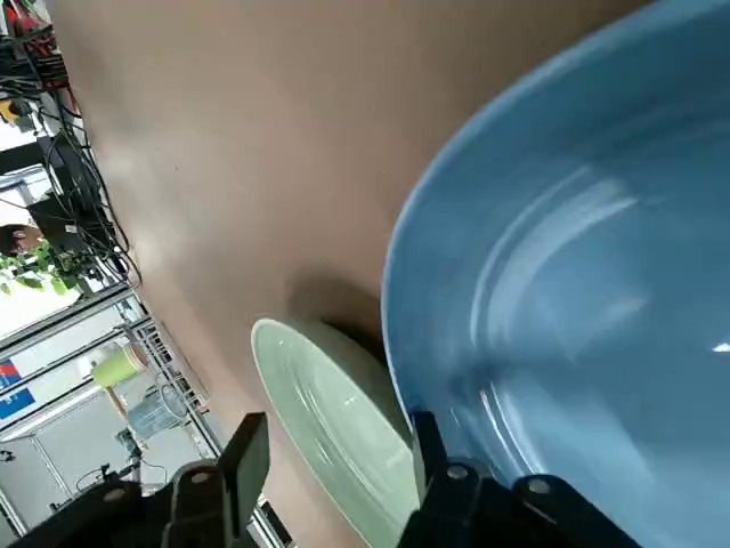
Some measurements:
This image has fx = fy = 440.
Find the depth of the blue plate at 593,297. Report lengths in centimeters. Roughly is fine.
11 cm

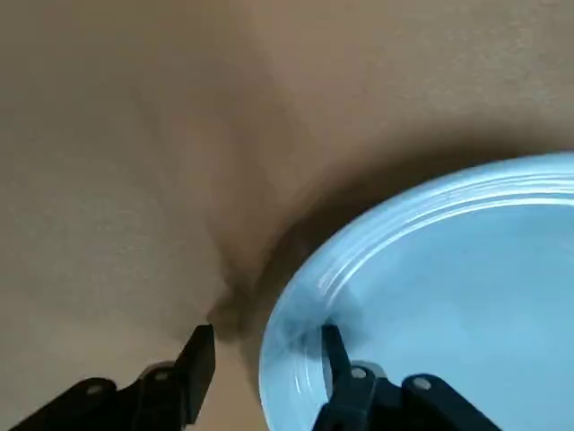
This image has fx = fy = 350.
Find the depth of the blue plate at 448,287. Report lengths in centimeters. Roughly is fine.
14 cm

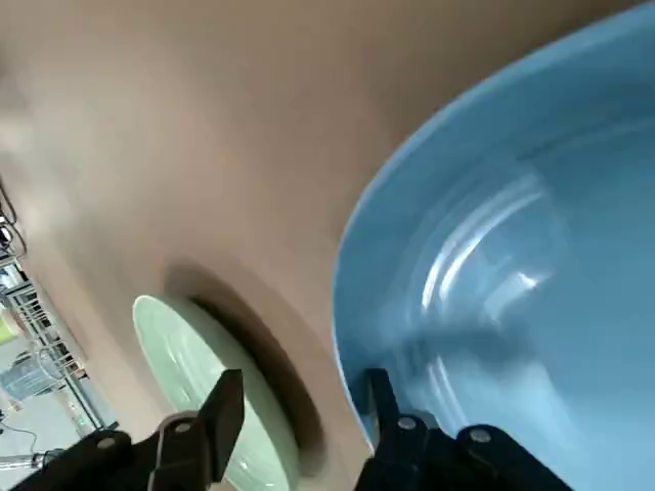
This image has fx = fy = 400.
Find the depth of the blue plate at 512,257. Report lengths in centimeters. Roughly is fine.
11 cm

